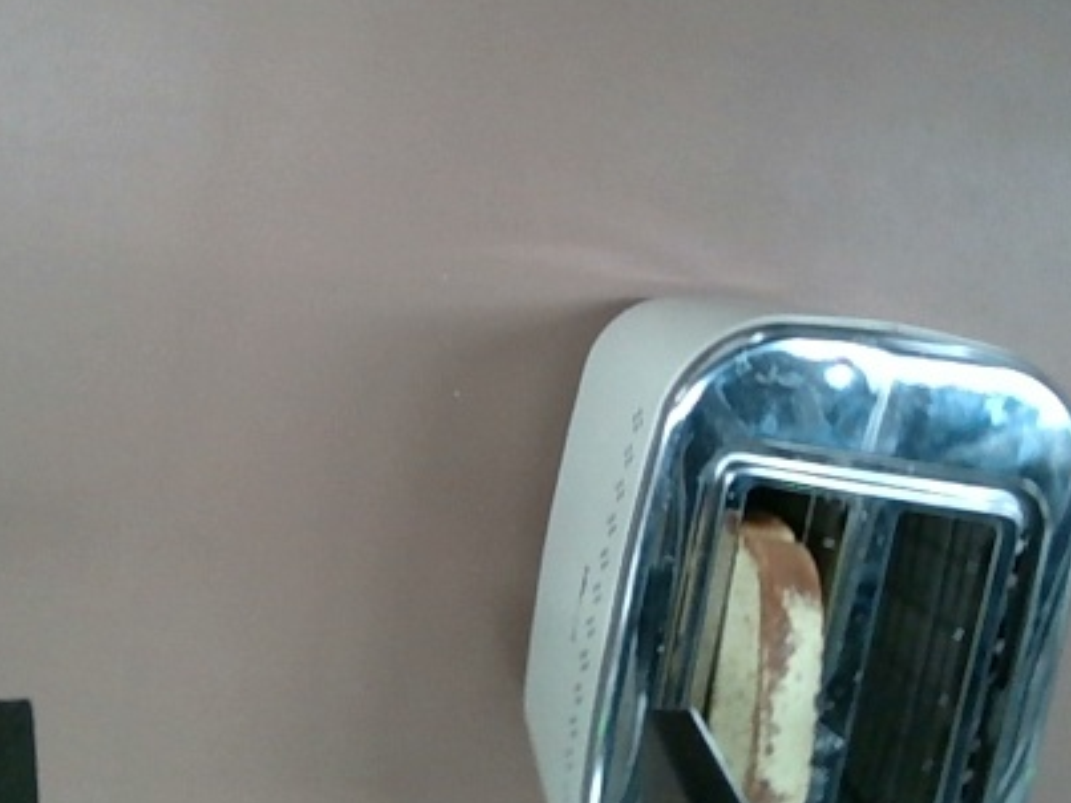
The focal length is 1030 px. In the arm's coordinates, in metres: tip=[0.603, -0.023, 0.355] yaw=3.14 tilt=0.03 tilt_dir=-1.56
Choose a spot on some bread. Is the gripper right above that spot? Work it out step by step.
Bread: pixel (766, 682)
Where the gripper would land: (389, 416)
Offset right in the picture ≈ 0.118 m
Offset up in the picture ≈ -0.054 m
Picture right, in the arm's axes = (cos(yaw), sin(yaw)) = (cos(3.14), sin(3.14)) = (-1.000, 0.002)
Picture up, in the arm's axes = (-sin(yaw), cos(yaw)) = (-0.002, -1.000)
Move = offset right × picture right + offset up × picture up = 0.118 × (-1.000, 0.002) + (-0.054) × (-0.002, -1.000) = (-0.118, 0.054) m
Goal = tip + move = (0.603, -0.023) + (-0.118, 0.054) = (0.485, 0.031) m
Length of the move = √((-0.118)² + 0.054²) = 0.130 m
Lined up (within 0.02 m)? 0.130 ≥ 0.02, so no
